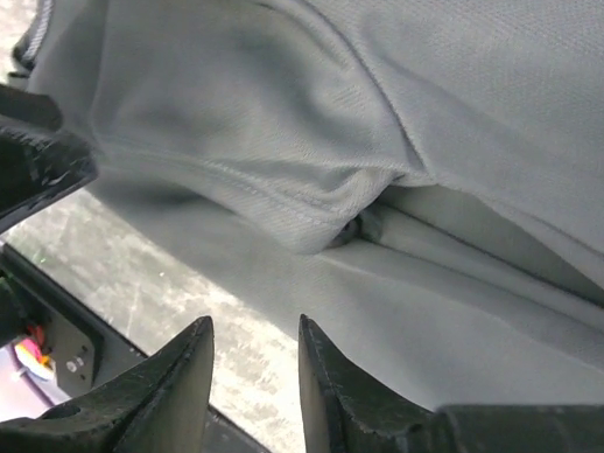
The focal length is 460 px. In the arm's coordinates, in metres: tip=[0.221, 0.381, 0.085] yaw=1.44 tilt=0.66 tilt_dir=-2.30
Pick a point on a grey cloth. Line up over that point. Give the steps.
Grey cloth: pixel (280, 107)
Going straight down, the gripper lands at: (325, 266)
Error right in the image: about -0.013 m
Error up in the image: about 0.063 m
Image right, in the arm's axes = (cos(yaw), sin(yaw)) = (cos(1.44), sin(1.44)) = (0.130, 0.991)
Image up, in the arm's axes = (-sin(yaw), cos(yaw)) = (-0.991, 0.130)
Move = error right * image right + error up * image up = -0.013 * (0.130, 0.991) + 0.063 * (-0.991, 0.130) = (-0.064, -0.005) m
Target = tip + move = (0.221, 0.381) + (-0.064, -0.005) = (0.157, 0.376) m
Distance to move = sqrt((-0.064)^2 + (-0.005)^2) = 0.064 m
Already lined up (within 0.02 m)? 0.064 >= 0.02, so no
